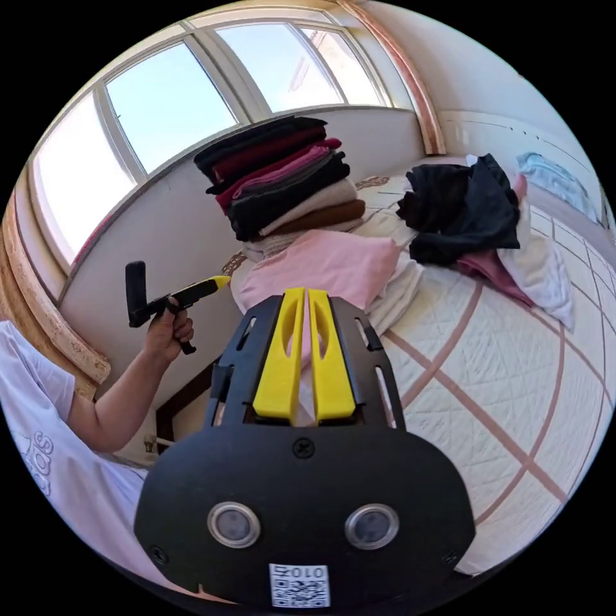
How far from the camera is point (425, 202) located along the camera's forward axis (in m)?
0.307

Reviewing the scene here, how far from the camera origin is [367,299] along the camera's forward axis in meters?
0.247

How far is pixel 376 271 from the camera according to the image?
26.4 centimetres

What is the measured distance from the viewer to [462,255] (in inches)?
9.16

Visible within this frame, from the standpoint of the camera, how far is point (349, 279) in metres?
0.289

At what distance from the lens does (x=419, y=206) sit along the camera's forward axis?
32.3cm
